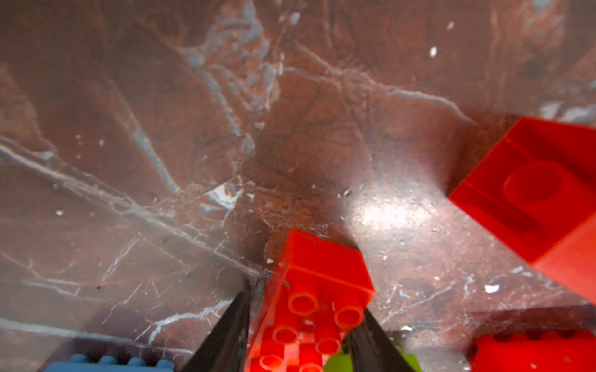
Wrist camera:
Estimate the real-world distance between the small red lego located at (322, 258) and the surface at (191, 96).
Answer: They're about 0.065 m apart.
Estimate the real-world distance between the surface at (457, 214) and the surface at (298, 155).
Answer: They're about 0.065 m apart.
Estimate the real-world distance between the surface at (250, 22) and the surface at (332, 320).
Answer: They're about 0.091 m apart.
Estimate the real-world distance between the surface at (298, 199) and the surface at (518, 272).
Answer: They're about 0.102 m apart.
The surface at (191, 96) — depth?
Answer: Estimated at 0.064 m.
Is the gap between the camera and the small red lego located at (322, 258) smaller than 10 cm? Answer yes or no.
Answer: Yes.
